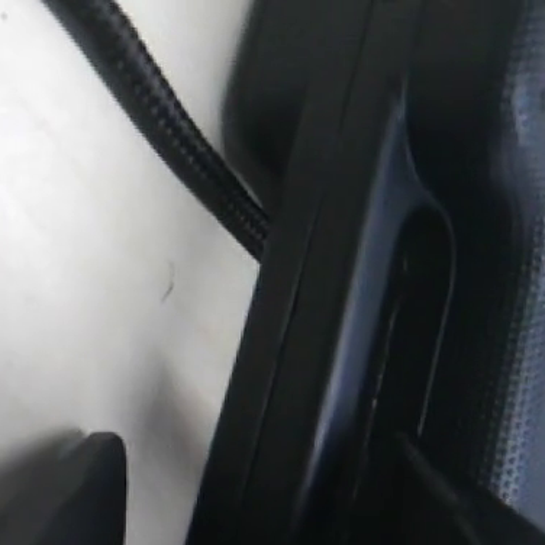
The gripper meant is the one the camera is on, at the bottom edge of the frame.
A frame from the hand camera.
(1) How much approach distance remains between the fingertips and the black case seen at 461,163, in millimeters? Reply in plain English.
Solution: The black case seen at 461,163 lies ahead of the gripper tips, along the gripper axis, by 19 millimeters.
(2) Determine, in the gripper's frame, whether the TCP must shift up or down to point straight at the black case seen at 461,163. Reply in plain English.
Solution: For pointing at the black case seen at 461,163, the required vertical shift in the end effector's frame is up.
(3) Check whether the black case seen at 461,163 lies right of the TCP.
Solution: Yes
